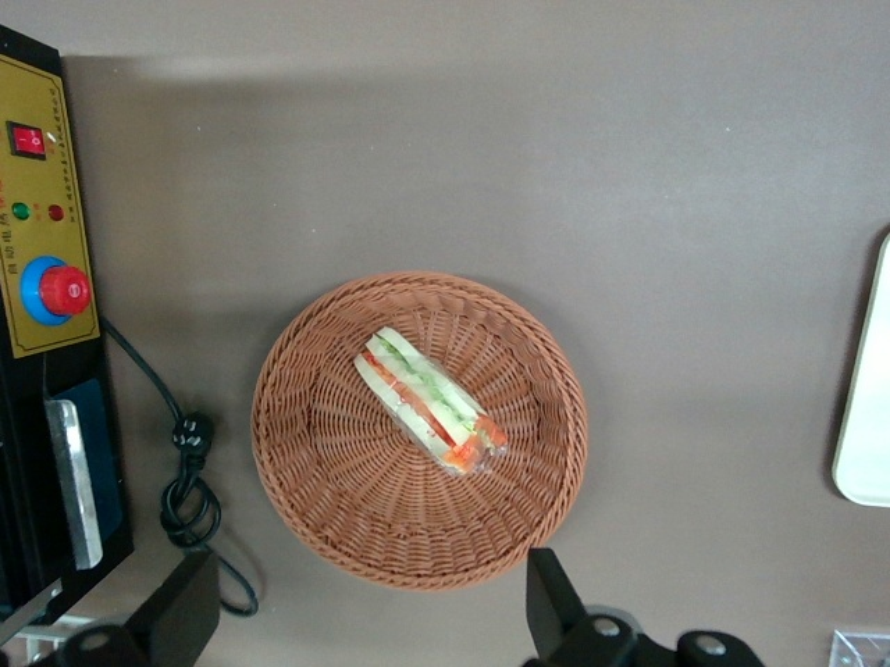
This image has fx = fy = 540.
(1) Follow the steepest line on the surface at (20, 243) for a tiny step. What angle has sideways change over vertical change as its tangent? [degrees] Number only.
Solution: 0
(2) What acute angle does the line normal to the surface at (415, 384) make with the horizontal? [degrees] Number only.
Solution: 43
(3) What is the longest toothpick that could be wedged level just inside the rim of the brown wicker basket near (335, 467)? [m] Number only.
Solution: 0.27
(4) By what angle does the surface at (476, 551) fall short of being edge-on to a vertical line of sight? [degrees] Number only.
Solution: 38
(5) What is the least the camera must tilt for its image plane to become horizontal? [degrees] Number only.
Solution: 11
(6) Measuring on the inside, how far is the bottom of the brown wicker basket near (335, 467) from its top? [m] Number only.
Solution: 0.04
